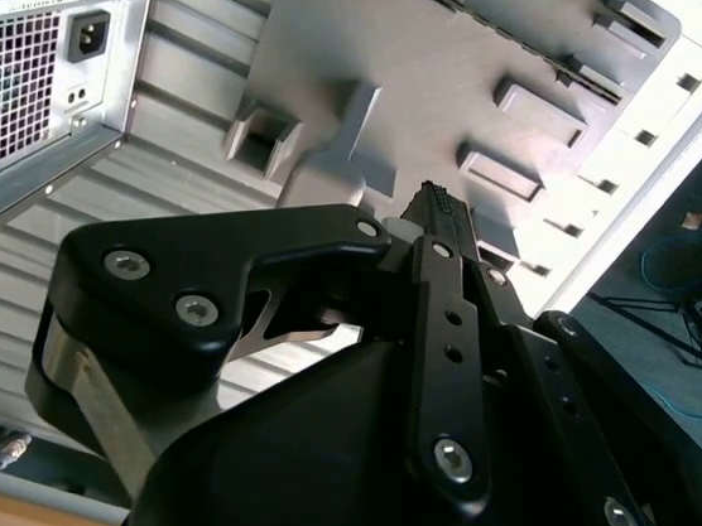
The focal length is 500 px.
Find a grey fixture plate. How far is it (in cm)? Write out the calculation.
Location: (344, 24)
Opposite edges: (246, 86), (640, 86)
Size in pixels = 640 − 246 = 394 px
Real size ≈ 24.1 cm
Depth = focal length × real size ÷ size in pixels = 500 × 24.1 ÷ 394 = 30.6 cm
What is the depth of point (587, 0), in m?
0.278
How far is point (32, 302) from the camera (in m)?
0.418
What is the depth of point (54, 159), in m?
0.273
